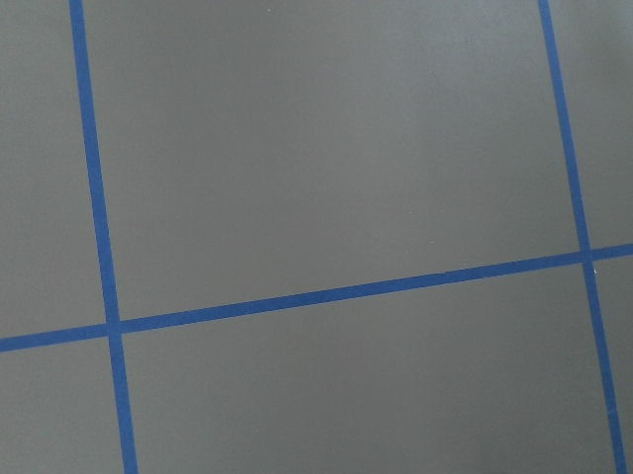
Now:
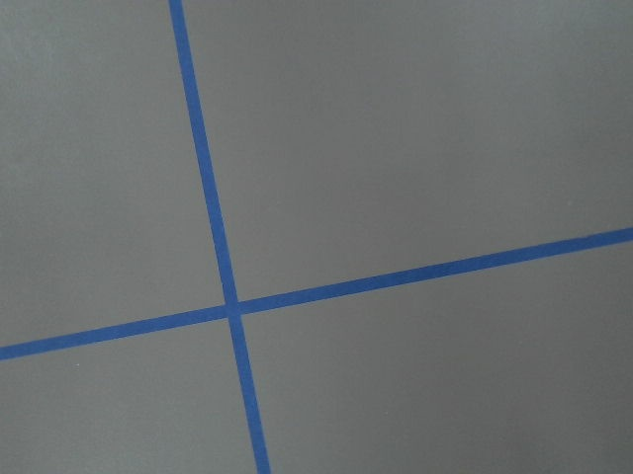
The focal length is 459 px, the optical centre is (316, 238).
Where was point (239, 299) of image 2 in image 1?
[121, 318]
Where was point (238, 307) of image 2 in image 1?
[119, 326]
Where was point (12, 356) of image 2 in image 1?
out of view
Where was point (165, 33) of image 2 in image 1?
[65, 54]
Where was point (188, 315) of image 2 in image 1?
[67, 332]
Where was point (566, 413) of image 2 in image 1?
[420, 431]
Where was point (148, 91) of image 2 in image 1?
[43, 109]
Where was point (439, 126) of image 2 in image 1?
[322, 167]
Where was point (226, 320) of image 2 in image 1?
[105, 338]
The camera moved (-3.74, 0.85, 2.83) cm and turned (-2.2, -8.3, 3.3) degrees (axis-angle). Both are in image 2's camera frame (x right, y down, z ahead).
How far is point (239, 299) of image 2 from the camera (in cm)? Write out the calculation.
In image 1: (121, 318)
Lens distortion: small
With the camera's turn undone = (121, 318) rotated by (2.2, 8.3, -3.3) degrees = (200, 305)
Disparity in x = 200 - 239 = -39 px
Pixels from centre = 200 - 316 = -116 px
Depth = (focal length * move right - pixels from centre * move ahead) / disparity = (459 * (-3.74) - (-116) * 2.83) / (-39) = (-1716.66 - (-328.28)) / (-39) = -1388.38 / (-39) = 35.6 cm
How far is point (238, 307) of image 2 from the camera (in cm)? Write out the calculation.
In image 1: (119, 326)
Lens distortion: small
With the camera's turn undone = (119, 326) rotated by (2.2, 8.3, -3.3) degrees = (199, 313)
Disparity in x = 199 - 238 = -39 px
Pixels from centre = 199 - 316 = -117 px
Depth = (focal length * move right - pixels from centre * move ahead) / disparity = (459 * (-3.74) - (-117) * 2.83) / (-39) = (-1716.66 - (-331.11)) / (-39) = -1385.55 / (-39) = 35.5 cm
